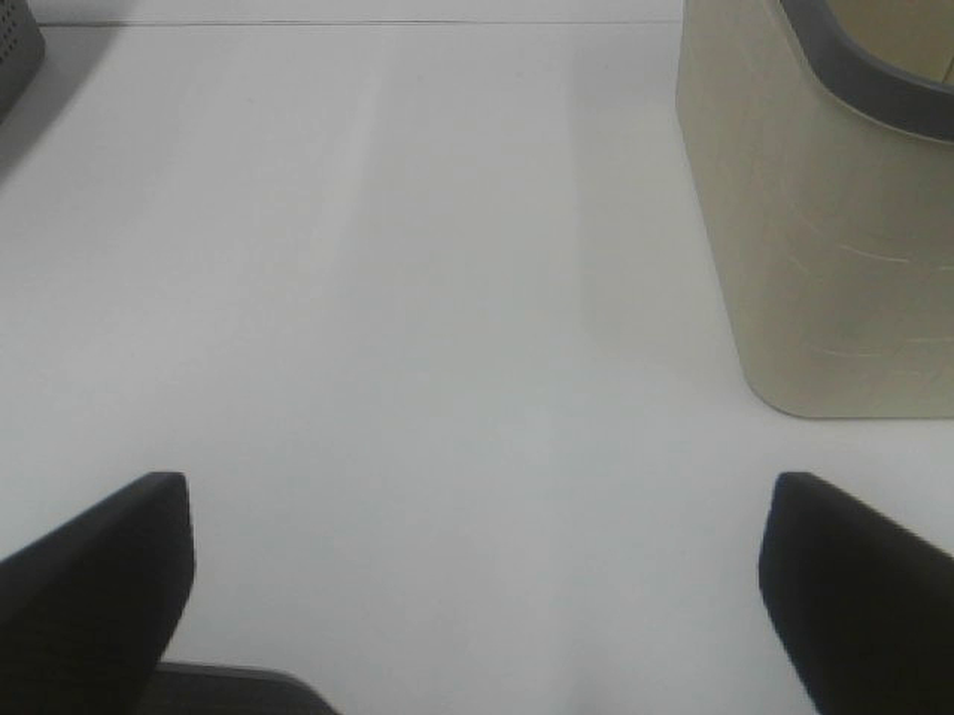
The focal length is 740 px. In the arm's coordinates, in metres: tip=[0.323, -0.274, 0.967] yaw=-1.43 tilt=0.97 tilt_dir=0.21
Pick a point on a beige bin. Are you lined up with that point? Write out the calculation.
Beige bin: pixel (813, 239)
Spot straight below the gripper: below the picture
Offset right in the picture ≈ 0.134 m
Offset up in the picture ≈ 0.167 m
Picture right, in the arm's axes = (cos(yaw), sin(yaw)) = (cos(-1.43), sin(-1.43)) = (0.140, -0.990)
Picture up, in the arm's axes = (-sin(yaw), cos(yaw)) = (0.990, 0.140)
Move = offset right × picture right + offset up × picture up = 0.134 × (0.140, -0.990) + 0.167 × (0.990, 0.140) = (0.184, -0.109) m
Target = tip + move = (0.323, -0.274) + (0.184, -0.109) = (0.507, -0.383) m
Distance to move = √(0.184² + (-0.109)²) = 0.214 m
Lined up (within 0.02 m)? 0.214 ≥ 0.02, so no
